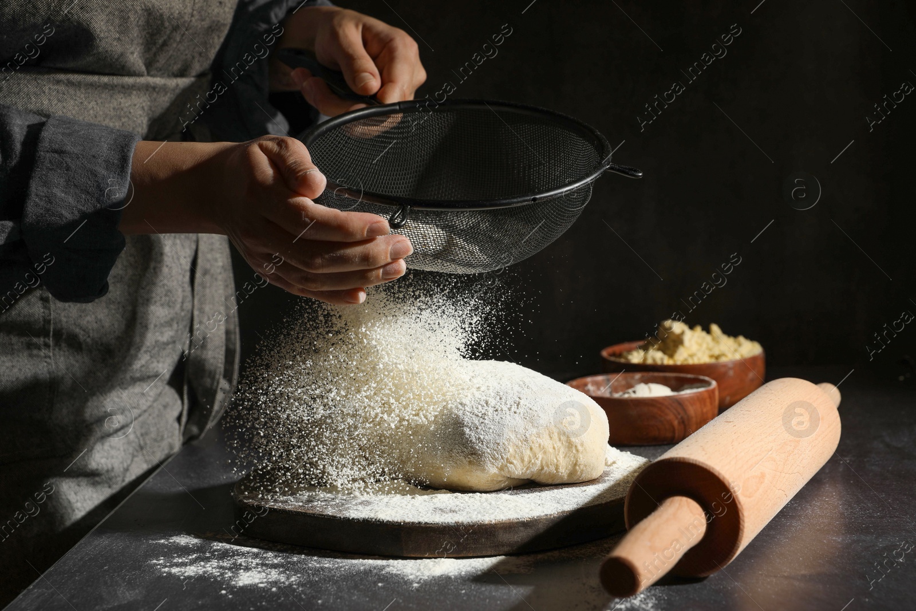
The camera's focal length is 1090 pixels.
### The wooden bowl at pixel (x=720, y=371) vs the raw dough at pixel (x=508, y=432), which is nearer the lens?
(1) the raw dough (2) the wooden bowl
1

### What's the length of the vector from the wooden bowl at pixel (x=720, y=371) to the grey sleeve cuff at pixel (x=76, y=206)?
(1) 0.35 metres (2) 0.58 metres (3) 0.95 metres
2

### Give me a length estimate for the wooden bowl at pixel (x=720, y=371).
(1) 0.08 metres (2) 0.15 metres
2

### Which object has the greater depth, the bowl of crumbled butter at pixel (x=694, y=357) or the grey sleeve cuff at pixel (x=76, y=206)?
(1) the grey sleeve cuff (2) the bowl of crumbled butter
2

### The bowl of crumbled butter at pixel (x=694, y=357) length?
(1) 0.08 metres (2) 0.02 metres (3) 0.04 metres (4) 0.15 metres
4

### The length of the grey sleeve cuff at pixel (x=76, y=206) is what?
(1) 0.05 metres (2) 0.11 metres
2

